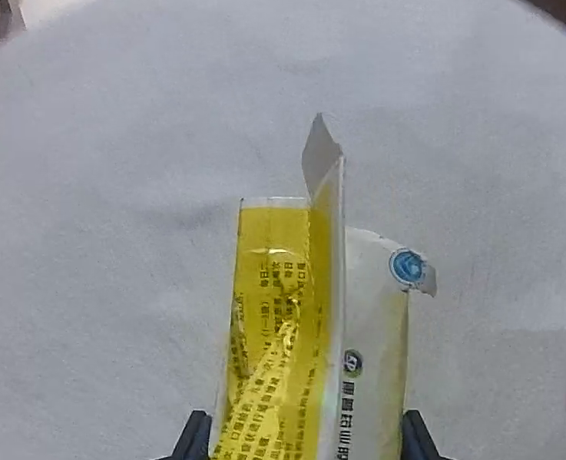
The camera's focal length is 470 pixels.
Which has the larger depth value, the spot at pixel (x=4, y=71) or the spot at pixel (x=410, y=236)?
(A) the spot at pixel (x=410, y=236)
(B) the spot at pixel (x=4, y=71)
(B) the spot at pixel (x=4, y=71)
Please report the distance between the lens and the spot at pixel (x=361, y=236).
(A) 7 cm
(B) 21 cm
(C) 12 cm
(C) 12 cm
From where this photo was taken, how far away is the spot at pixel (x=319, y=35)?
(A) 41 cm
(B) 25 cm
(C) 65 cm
(B) 25 cm
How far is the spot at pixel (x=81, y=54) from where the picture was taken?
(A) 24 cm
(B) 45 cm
(A) 24 cm
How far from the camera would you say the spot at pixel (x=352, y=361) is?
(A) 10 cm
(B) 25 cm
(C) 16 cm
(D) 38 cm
(A) 10 cm
